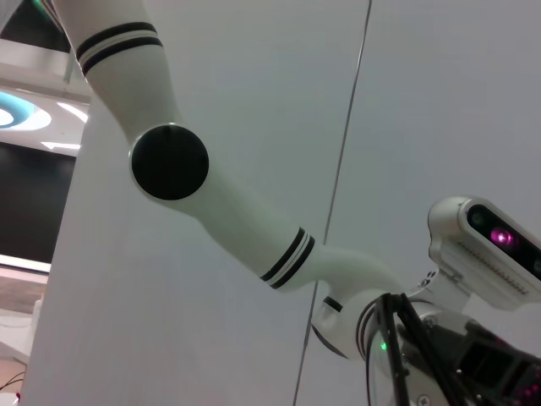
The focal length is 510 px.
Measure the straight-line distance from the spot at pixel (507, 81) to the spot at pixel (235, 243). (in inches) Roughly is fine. 22
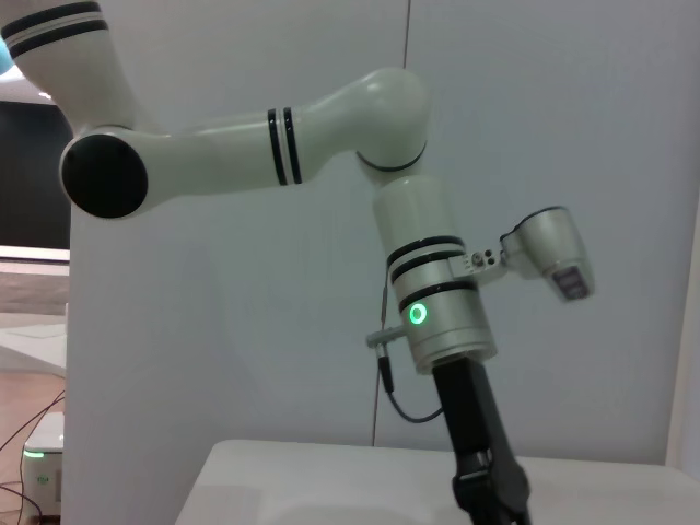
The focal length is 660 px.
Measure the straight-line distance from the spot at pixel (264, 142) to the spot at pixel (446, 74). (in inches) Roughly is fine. 15
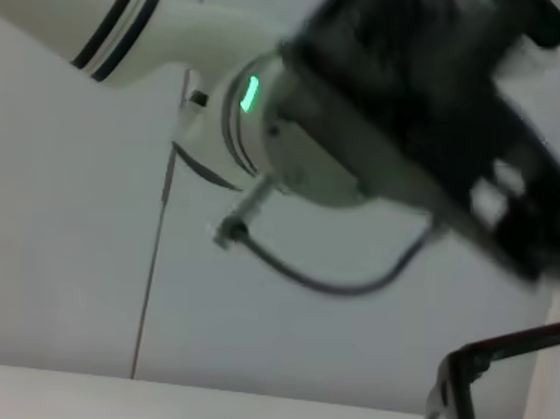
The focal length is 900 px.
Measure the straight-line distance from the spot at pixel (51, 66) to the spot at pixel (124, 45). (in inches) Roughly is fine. 12
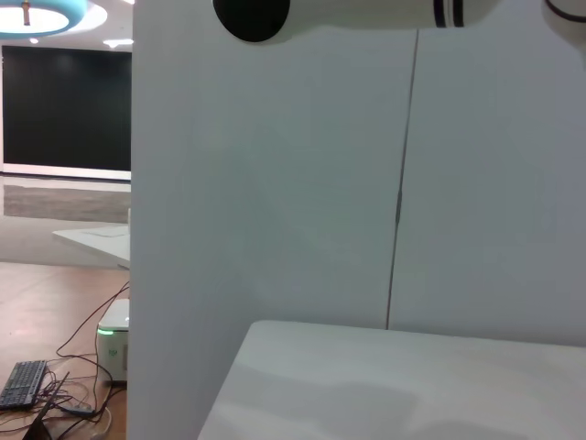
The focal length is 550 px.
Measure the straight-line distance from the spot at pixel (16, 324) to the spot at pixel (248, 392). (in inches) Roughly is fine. 93
